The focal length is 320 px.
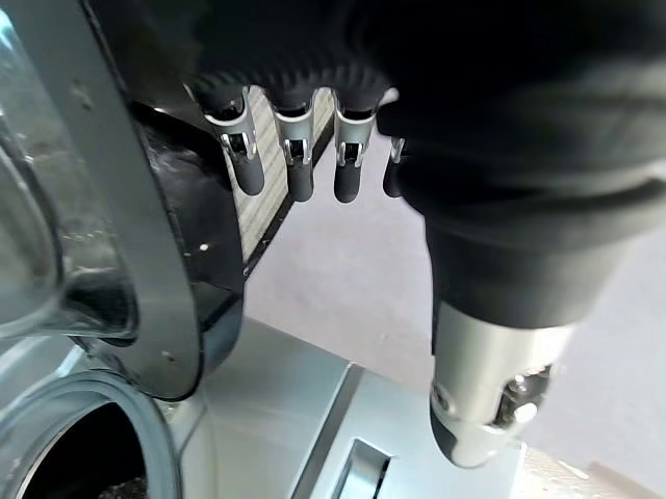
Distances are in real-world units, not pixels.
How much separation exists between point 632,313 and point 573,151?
35.92 inches

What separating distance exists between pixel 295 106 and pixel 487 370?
0.10 metres

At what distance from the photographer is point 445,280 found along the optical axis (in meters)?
0.07

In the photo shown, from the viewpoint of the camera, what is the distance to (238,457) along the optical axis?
0.29 meters

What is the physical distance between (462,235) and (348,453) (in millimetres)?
264

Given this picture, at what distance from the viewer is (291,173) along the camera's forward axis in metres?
0.17

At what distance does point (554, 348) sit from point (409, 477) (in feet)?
0.77

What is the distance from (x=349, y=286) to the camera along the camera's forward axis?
895 mm

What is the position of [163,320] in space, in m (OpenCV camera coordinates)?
(-0.109, 0.032, 0.202)

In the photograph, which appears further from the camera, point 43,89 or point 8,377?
point 8,377

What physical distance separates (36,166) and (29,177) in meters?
0.01

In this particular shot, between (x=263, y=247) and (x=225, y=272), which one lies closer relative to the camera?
(x=225, y=272)

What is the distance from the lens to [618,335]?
27.62 inches

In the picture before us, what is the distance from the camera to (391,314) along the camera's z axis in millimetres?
838

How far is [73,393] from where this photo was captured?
0.39 meters

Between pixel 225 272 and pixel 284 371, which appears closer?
pixel 225 272

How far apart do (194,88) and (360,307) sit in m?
0.80

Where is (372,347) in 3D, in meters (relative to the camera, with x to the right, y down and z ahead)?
(0.082, 0.199, 0.814)

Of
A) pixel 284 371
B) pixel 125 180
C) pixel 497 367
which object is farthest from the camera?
pixel 284 371

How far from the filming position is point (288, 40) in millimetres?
58

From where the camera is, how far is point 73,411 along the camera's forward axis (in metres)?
0.40

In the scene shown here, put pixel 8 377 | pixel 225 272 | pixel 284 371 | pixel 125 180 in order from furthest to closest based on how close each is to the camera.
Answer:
pixel 8 377 > pixel 284 371 > pixel 225 272 > pixel 125 180

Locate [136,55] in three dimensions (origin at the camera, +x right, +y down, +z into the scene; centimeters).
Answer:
(-6.6, -7.0, 10.7)
